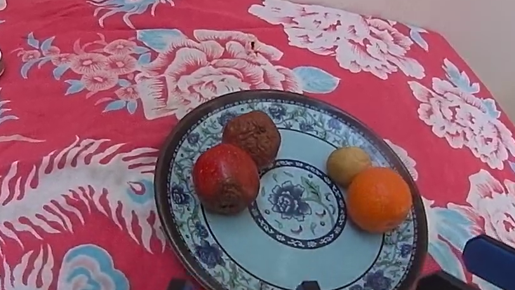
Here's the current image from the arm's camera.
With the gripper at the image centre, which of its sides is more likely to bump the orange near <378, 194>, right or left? Right.
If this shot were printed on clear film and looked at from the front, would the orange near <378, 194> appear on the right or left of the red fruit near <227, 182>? Right.
